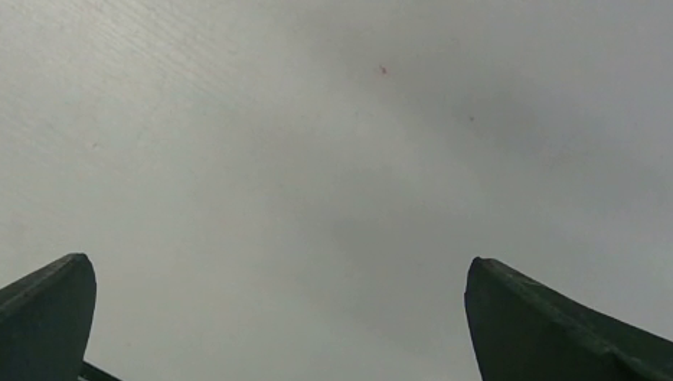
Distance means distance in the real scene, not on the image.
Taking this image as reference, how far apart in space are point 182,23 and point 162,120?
47 millimetres

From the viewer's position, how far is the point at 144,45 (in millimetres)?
278

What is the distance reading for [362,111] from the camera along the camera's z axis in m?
0.291

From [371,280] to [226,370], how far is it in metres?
0.099

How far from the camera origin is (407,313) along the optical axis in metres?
0.334

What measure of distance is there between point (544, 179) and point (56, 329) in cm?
24.2

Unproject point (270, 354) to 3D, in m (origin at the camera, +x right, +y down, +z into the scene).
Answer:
(-0.037, 0.091, 0.345)

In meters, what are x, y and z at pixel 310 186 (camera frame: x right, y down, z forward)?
(-0.013, -0.002, 0.306)

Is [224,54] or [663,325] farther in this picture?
[663,325]

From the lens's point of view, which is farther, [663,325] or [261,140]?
[663,325]

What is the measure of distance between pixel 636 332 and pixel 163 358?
294mm

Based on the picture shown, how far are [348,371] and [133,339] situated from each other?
0.398ft

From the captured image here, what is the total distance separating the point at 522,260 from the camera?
32.2cm

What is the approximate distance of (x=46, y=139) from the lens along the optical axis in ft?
0.969

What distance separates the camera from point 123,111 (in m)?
0.290

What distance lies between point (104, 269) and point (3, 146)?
8.0cm

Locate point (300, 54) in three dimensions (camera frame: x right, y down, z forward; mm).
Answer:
(-17, -61, 280)

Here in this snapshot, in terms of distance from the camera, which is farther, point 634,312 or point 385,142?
point 634,312

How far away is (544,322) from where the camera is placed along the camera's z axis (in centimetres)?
10.7

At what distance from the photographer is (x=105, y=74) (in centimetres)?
28.3

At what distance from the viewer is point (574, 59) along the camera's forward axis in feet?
0.926
